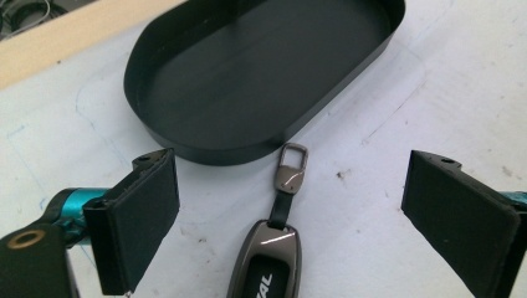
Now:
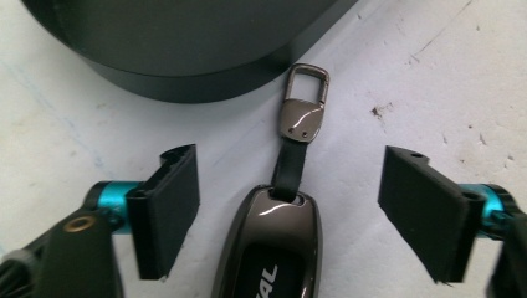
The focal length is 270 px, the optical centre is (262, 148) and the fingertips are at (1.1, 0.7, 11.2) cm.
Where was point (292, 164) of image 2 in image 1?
[282, 206]
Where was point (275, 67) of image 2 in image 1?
[273, 145]
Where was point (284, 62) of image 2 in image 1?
[279, 142]
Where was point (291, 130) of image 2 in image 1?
[282, 185]
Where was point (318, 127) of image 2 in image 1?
[301, 184]
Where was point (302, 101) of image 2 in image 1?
[291, 167]
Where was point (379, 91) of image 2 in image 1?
[342, 161]
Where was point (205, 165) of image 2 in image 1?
[225, 208]
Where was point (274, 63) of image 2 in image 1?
[272, 143]
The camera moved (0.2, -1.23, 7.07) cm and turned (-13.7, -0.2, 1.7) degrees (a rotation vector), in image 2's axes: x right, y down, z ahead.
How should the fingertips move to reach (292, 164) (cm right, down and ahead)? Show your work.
In image 1: (282, 206)
Lens distortion: small
Without the rotation = (282, 206) rotated by (13.7, 0.2, -1.7) degrees = (283, 140)
Parallax in y = 140 - 164 = -24 px
Pixels from centre = 140 - 148 = -8 px
Depth = (focal length * move down - pixels from centre * move ahead) / parallax = (270 * (-1.23) - (-8) * 7.07) / (-24) = (-332.1 - (-56.56)) / (-24) = -275.54 / (-24) = 11.5 cm
Right of the camera = (x - centre x) * depth / focal length = (292 - 262) * 11.5 / 270 = 1.3 cm
Down from the camera = (y - centre y) * depth / focal length = (164 - 148) * 11.5 / 270 = 0.7 cm
From the fingertips = (right, down, depth) - fingertips = (1.3, 0.7, 11.5) - (1.1, 0.7, 11.2) = (0.2, 0.0, 0.3) cm
If I closed now, would that point be between the fingertips? yes
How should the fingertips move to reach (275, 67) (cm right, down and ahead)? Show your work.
In image 1: (273, 145)
Lens distortion: small
Without the rotation = (273, 145) rotated by (13.7, 0.2, -1.7) degrees = (273, 79)
Parallax in y = 79 - 67 = 12 px
Pixels from centre = 79 - 148 = -69 px
Depth = (focal length * move down - pixels from centre * move ahead) / parallax = (270 * (-1.23) - (-69) * 7.07) / 12 = (-332.1 - (-487.83)) / 12 = 155.73 / 12 = 13.0 cm
Right of the camera = (x - centre x) * depth / focal length = (275 - 262) * 13.0 / 270 = 0.6 cm
Down from the camera = (y - centre y) * depth / focal length = (67 - 148) * 13.0 / 270 = -3.9 cm
From the fingertips = (right, down, depth) - fingertips = (0.6, -3.9, 13.0) - (1.1, 0.7, 11.2) = (-0.5, -4.6, 1.8) cm
If I closed now, would that point be between the fingertips? no
